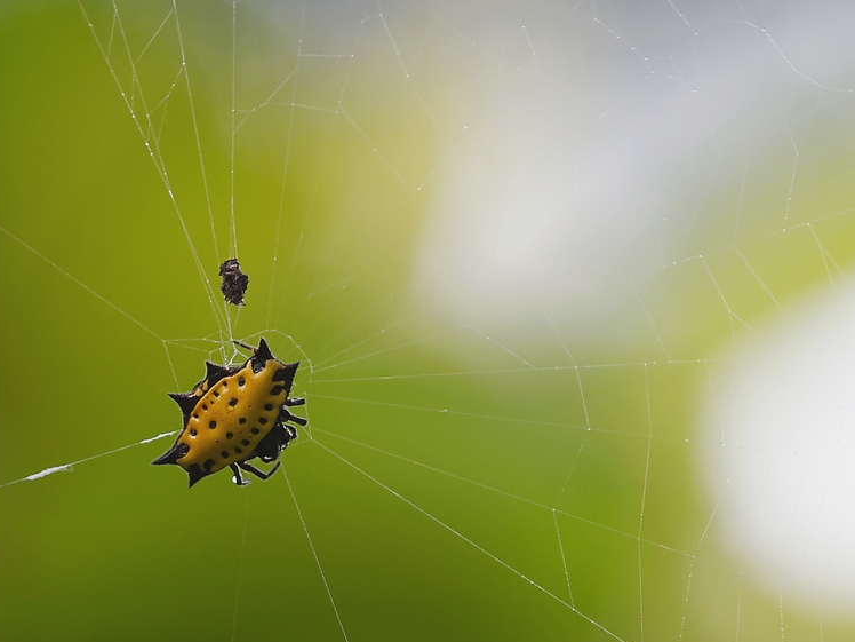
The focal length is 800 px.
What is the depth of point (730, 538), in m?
0.065
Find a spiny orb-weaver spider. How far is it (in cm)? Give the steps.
Pixel: (236, 418)
Opposite edges: (184, 469), (295, 361)
Apparent span = √((295 - 184)² + (469 - 361)²) = 155 px
Physical span ≈ 1.1 cm
Depth = focal length · physical span / apparent span = 800 · 1.1 / 155 = 5.7 cm
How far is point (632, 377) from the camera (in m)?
0.068
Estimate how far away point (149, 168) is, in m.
0.075
